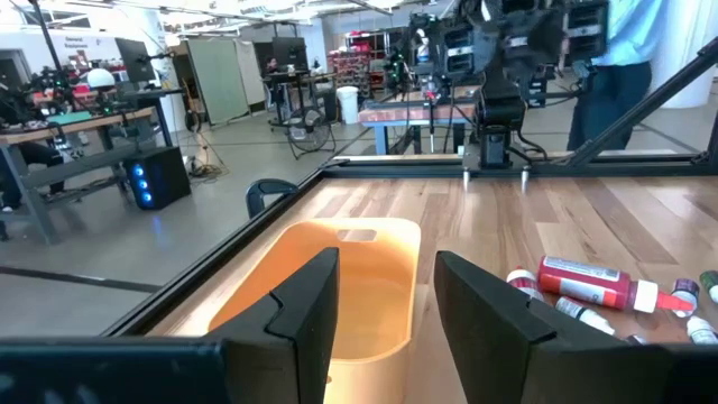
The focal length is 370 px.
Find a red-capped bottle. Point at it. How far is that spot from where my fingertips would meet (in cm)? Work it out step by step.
Where the fingertips would meet: pixel (395, 270), depth ≈ 11.0 cm
Red-capped bottle: pixel (599, 285), depth ≈ 33.8 cm
Ahead = object depth - fingertip depth = 33.8 - 11.0 = 22.8 cm
Right of the fingertips ≈ 21.3 cm
Down from the fingertips ≈ 5.5 cm
Distance = sqrt(ahead^2 + right^2 + down^2) = sqrt(22.8^2 + 21.3^2 + 5.5^2) = 31.7 cm
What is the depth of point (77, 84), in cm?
293.8
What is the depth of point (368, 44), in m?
4.663
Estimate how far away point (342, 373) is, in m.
0.214
